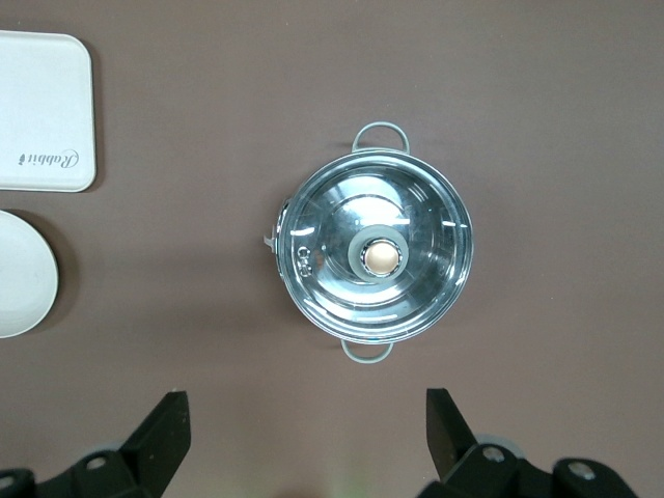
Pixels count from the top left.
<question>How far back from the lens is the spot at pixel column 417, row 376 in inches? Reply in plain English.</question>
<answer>The picture puts the spot at pixel column 417, row 376 at a depth of 26.0 inches.</answer>
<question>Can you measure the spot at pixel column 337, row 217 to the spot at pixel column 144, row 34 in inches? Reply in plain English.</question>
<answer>The spot at pixel column 337, row 217 and the spot at pixel column 144, row 34 sit about 15.1 inches from each other.</answer>
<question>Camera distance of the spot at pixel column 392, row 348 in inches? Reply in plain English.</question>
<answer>The spot at pixel column 392, row 348 is at a depth of 25.7 inches.</answer>
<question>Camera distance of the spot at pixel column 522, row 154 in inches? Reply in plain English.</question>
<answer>The camera is separated from the spot at pixel column 522, row 154 by 24.1 inches.</answer>
